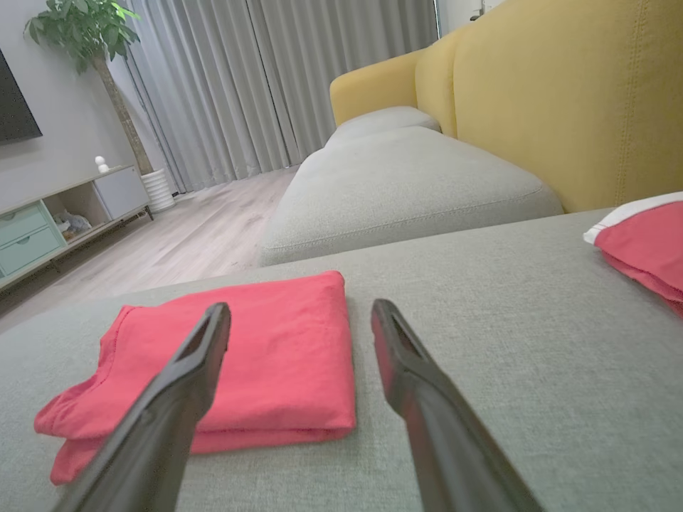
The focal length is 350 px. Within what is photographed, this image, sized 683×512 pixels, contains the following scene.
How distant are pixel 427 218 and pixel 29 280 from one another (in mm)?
2685

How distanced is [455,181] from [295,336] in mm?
533

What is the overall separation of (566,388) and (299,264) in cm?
32.0

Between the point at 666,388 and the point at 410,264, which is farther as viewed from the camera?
the point at 410,264

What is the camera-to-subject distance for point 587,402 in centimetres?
19.1

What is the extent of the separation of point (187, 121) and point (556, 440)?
413.2 cm

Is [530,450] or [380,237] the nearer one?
[530,450]

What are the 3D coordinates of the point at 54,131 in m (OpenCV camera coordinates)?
(-2.173, -0.958, 2.437)

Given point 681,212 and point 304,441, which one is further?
point 681,212

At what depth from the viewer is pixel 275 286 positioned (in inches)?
11.77

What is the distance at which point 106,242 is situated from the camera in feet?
8.440

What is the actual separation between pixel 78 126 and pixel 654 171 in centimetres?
350.4

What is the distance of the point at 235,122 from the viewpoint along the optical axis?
141.29 inches

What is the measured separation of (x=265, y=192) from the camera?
109.74 inches

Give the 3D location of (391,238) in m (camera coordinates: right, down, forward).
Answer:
(0.085, -0.029, 0.628)

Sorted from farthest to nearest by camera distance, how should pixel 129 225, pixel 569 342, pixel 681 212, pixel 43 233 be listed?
1. pixel 129 225
2. pixel 43 233
3. pixel 681 212
4. pixel 569 342

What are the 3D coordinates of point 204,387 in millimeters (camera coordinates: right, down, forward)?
(-32, 31, 76)

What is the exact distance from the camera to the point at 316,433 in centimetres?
19.4

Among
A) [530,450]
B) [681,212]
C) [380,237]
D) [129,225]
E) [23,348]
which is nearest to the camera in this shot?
[530,450]

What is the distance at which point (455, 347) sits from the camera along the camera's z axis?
242 millimetres

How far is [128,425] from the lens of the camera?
6.0cm

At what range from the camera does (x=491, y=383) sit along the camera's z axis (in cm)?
21.1

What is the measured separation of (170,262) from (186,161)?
2.419m
